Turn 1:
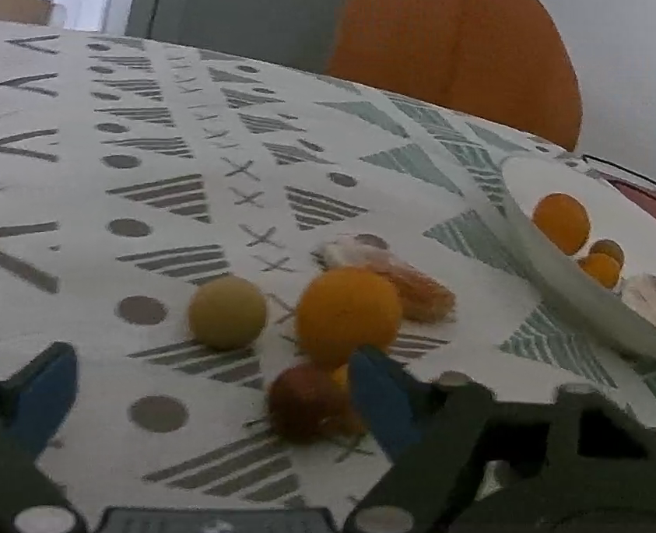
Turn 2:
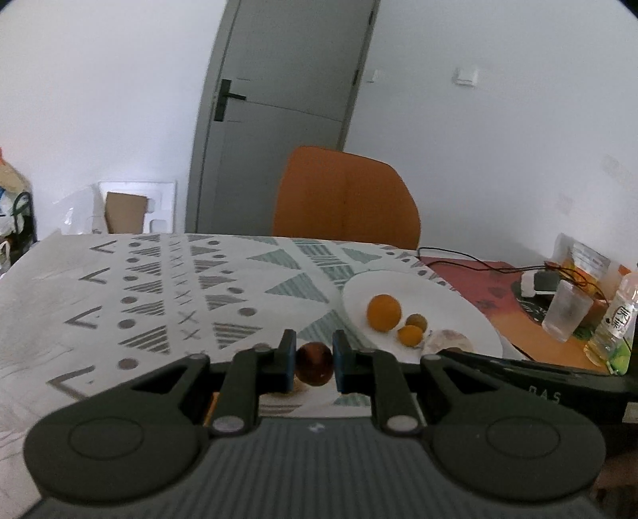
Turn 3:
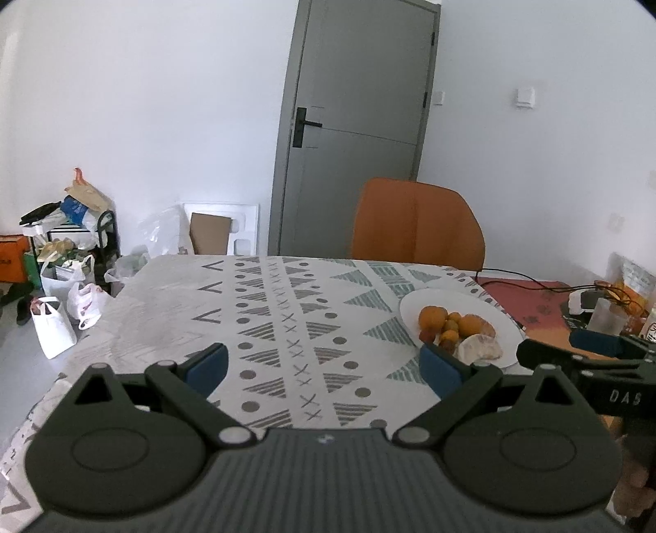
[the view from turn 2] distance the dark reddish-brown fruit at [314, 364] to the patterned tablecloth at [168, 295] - 24 centimetres
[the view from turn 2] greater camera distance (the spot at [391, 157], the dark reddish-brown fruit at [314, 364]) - The spot at [391, 157]
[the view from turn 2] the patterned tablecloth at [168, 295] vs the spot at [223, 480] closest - The spot at [223, 480]
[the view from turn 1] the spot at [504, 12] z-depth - 84 centimetres
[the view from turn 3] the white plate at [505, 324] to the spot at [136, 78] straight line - 199 centimetres
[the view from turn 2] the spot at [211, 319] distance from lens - 28 centimetres
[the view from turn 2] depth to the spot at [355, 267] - 47 centimetres
